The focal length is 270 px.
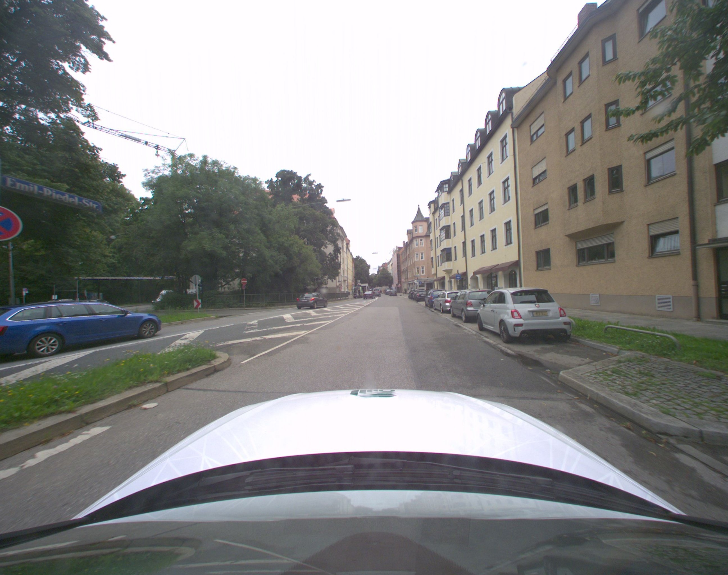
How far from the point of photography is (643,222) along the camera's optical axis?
35.2 ft

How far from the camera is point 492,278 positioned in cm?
2619

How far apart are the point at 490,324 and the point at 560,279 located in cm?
1006

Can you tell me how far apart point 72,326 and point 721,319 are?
19.0 metres

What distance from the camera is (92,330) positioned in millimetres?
8223

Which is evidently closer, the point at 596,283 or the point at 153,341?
the point at 153,341

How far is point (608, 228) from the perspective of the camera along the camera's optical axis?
1223cm

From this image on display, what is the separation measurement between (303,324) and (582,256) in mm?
14662

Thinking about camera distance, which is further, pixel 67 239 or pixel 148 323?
pixel 67 239

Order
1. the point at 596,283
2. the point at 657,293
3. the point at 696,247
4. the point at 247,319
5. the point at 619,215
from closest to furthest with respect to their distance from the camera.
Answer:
the point at 696,247 < the point at 657,293 < the point at 619,215 < the point at 596,283 < the point at 247,319

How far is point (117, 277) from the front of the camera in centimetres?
4966

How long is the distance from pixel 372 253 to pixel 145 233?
41.0 m

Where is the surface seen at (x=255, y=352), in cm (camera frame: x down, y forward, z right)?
(163, 676, -283)

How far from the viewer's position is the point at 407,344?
7.54 metres

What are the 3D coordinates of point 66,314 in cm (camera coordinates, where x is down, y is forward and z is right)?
(82, 796, -886)

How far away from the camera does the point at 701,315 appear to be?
29.2ft

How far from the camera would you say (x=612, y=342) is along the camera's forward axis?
627 cm

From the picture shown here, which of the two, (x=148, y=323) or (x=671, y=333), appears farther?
(x=148, y=323)

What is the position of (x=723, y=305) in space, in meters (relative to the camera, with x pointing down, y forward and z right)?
(0.62, 8.55, 11.12)

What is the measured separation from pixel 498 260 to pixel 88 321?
83.3ft

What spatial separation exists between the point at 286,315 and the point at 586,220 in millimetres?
17103

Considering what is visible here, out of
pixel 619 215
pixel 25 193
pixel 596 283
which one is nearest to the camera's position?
pixel 25 193

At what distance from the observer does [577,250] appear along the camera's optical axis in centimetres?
1438
